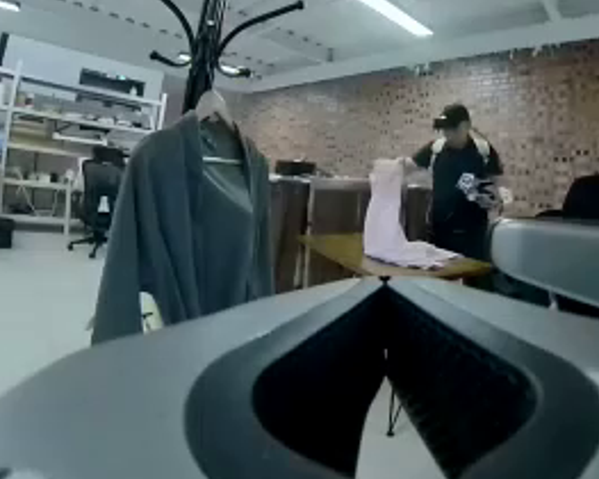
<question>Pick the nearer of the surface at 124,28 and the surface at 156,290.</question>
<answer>the surface at 156,290</answer>
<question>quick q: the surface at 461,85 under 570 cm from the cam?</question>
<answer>yes</answer>
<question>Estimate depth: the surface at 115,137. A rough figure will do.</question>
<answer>457 cm</answer>
